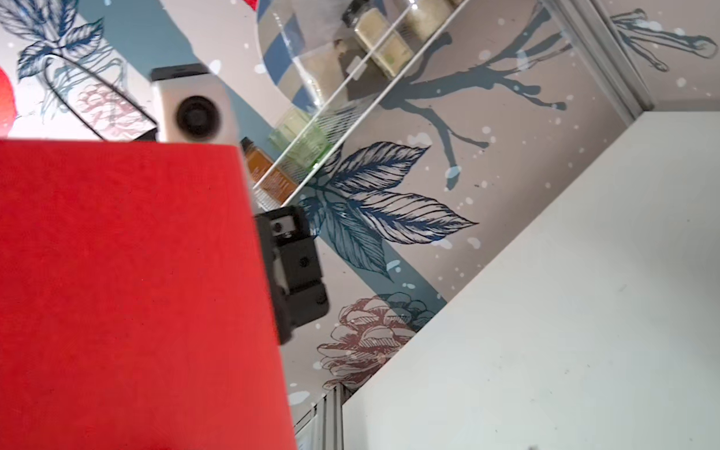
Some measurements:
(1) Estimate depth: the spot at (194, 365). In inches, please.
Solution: It's about 3.9 in away.
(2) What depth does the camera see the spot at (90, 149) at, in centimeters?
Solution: It's about 8.4 cm away.
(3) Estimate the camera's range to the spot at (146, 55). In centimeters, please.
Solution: About 64.4 cm.
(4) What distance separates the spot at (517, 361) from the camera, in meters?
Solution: It's about 0.483 m away.
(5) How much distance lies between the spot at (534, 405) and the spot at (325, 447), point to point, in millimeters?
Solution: The distance is about 392 mm.
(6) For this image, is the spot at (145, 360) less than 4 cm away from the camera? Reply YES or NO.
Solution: NO
